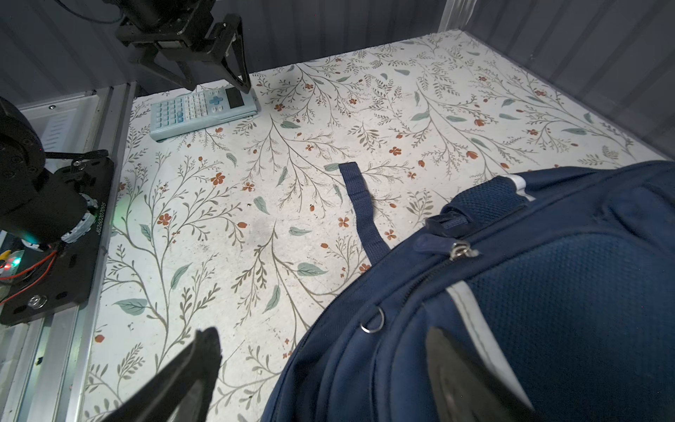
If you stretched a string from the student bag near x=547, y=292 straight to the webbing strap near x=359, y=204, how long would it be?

Approximately 18.0 cm

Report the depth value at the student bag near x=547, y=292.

Approximately 11.3 cm

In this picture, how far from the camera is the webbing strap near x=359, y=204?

Approximately 27.5 cm

